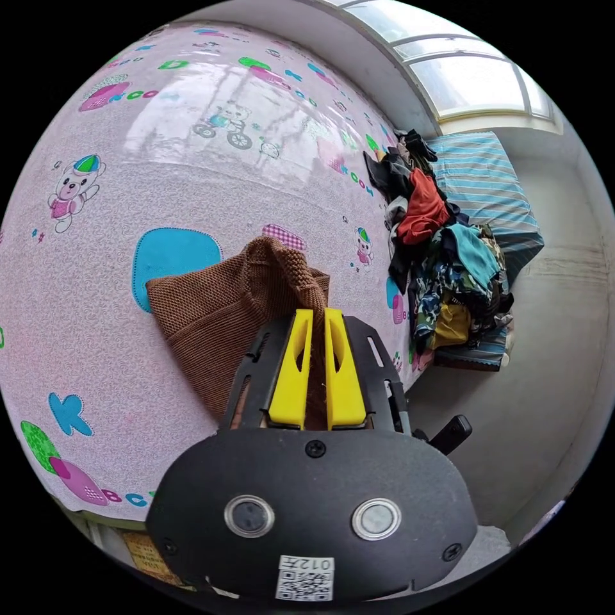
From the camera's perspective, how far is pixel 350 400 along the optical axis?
0.224 feet

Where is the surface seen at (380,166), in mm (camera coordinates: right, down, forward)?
(323, -661, 623)

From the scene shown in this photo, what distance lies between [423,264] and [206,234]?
92.7cm

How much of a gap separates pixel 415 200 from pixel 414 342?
0.717m

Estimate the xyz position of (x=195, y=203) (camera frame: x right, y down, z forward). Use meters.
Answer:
(-0.182, -0.174, 0.223)

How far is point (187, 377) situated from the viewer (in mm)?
212

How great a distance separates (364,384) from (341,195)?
21.63 inches

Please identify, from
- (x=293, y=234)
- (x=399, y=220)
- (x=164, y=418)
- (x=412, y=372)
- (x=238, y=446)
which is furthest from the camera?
(x=412, y=372)

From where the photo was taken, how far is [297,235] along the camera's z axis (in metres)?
0.362

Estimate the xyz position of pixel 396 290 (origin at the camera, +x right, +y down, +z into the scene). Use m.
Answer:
(0.374, -0.094, 0.714)

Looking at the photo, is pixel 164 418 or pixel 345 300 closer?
pixel 164 418

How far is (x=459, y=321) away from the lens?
32.84 inches

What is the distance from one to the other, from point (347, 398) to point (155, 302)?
0.249 meters

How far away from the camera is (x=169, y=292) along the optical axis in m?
0.195

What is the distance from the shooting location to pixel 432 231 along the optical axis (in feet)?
2.093

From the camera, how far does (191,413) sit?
224 millimetres

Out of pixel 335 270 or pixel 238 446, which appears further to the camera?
pixel 335 270

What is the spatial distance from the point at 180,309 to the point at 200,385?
0.363ft

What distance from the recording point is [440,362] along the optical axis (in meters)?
1.288

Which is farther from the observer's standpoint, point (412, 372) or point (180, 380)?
point (412, 372)

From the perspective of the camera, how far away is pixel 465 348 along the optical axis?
1.102m

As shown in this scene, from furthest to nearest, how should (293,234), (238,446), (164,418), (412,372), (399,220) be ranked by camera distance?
(412,372)
(399,220)
(293,234)
(164,418)
(238,446)

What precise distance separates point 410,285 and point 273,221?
75.8 cm
